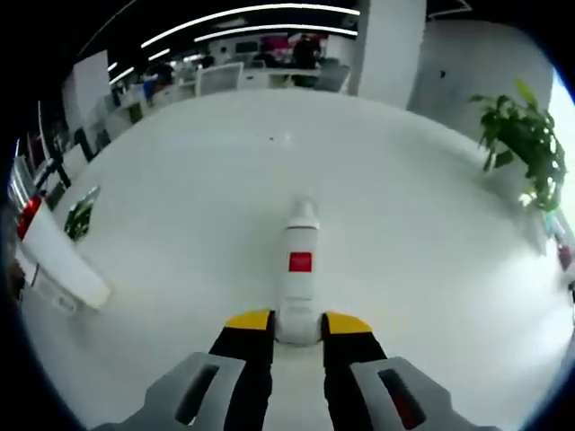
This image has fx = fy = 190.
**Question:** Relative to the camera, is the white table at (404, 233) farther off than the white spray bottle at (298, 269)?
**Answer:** Yes

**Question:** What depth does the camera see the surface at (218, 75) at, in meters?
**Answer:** ~1.10 m

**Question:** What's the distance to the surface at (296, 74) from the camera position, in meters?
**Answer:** ~1.62 m

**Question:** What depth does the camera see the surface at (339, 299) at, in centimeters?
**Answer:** ~13 cm

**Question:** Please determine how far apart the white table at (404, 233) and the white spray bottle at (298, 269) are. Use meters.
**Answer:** ~0.13 m

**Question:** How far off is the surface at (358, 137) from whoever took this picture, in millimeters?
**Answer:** ~332 mm

